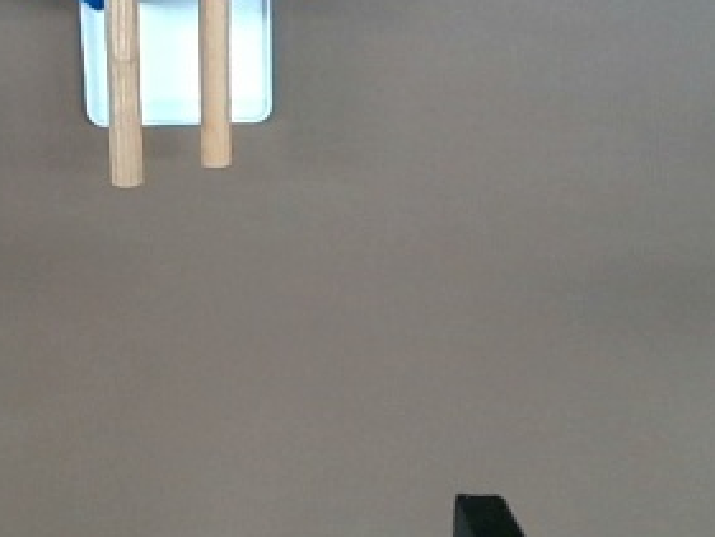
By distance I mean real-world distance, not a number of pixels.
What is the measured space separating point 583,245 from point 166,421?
277mm

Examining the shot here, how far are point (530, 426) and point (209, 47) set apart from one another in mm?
339

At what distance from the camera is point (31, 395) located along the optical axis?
602 millimetres

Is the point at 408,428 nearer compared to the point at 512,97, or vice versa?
the point at 512,97

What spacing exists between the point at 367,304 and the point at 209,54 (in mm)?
217

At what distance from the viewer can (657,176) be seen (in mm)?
611

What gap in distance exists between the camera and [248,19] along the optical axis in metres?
0.525

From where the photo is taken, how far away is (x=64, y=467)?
62.2 centimetres

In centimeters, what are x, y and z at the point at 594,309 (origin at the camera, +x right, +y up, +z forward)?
(14.3, -2.3, 63.5)

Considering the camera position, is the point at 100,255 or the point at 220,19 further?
the point at 100,255

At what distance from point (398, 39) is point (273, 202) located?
11.9 centimetres

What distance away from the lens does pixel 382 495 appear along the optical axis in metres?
0.660

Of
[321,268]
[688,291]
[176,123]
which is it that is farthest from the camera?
[688,291]

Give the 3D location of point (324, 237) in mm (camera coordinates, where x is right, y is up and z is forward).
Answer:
(-21, 19, 594)

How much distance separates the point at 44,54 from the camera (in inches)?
20.96

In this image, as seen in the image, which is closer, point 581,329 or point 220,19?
point 220,19

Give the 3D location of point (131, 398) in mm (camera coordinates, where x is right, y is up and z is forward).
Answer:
(-141, -80, 612)

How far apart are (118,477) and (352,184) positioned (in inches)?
9.39

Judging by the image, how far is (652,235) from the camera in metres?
0.624

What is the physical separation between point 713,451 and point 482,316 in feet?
0.596

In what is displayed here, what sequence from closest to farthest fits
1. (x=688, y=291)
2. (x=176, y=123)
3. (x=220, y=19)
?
(x=220, y=19)
(x=176, y=123)
(x=688, y=291)

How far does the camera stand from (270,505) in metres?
0.651

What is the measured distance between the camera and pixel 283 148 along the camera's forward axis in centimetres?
57.1
